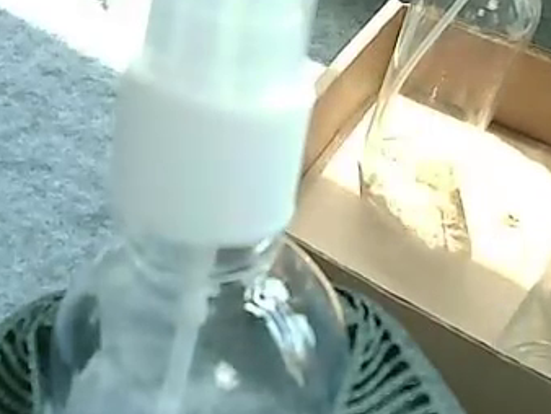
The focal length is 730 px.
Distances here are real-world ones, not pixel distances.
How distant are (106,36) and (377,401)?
0.281 metres

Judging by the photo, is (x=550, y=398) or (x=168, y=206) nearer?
(x=168, y=206)

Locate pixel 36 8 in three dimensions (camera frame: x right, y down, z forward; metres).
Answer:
(-0.117, -0.097, 0.348)

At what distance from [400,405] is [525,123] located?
25.8 cm

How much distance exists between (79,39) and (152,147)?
26.8 cm

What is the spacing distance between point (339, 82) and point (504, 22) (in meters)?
0.068

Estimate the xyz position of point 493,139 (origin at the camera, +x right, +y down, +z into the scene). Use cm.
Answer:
(9.5, -3.0, 32.7)

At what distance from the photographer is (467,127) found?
0.279 meters

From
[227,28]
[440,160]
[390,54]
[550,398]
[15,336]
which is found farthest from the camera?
[390,54]

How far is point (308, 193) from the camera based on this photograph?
11.36 inches

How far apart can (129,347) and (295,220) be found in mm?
180

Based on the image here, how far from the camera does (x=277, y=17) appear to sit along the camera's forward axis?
8.4 cm

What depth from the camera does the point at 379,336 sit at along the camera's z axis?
108 millimetres

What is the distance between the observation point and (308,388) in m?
0.103

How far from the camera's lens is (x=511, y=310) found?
265 millimetres

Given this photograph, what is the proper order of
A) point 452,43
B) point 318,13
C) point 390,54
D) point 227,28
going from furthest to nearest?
1. point 318,13
2. point 390,54
3. point 452,43
4. point 227,28

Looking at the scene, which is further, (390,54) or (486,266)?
(390,54)

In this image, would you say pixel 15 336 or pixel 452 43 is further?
pixel 452 43

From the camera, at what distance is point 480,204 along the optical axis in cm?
29.8

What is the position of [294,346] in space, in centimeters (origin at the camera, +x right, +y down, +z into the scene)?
(0.2, 1.9, 10.2)

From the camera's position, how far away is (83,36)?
0.338 meters

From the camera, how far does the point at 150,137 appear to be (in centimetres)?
8.9

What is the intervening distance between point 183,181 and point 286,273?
0.024 meters
